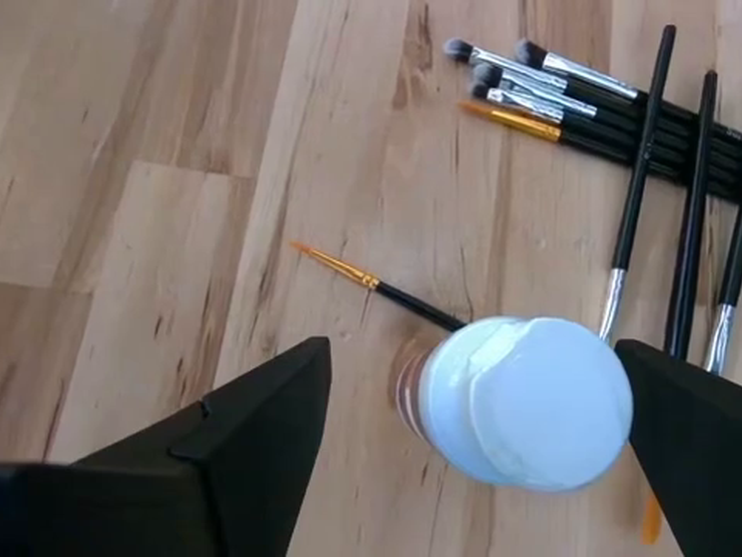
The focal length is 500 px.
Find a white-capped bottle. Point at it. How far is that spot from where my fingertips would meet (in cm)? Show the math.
Where the fingertips would meet: at (473, 370), depth: about 11.0 cm
White-capped bottle: at (524, 398), depth: about 7.7 cm
Forward = object depth - fingertip depth = 7.7 - 11.0 = -3.3 cm
Right of the fingertips: about 0.5 cm
Down from the fingertips: about -0.1 cm
Distance = sqrt(forward^2 + right^2 + down^2) = sqrt((-3.3)^2 + 0.5^2 + (-0.1)^2) = 3.3 cm
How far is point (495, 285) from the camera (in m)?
0.184
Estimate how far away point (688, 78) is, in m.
0.215
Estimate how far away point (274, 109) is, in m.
0.188
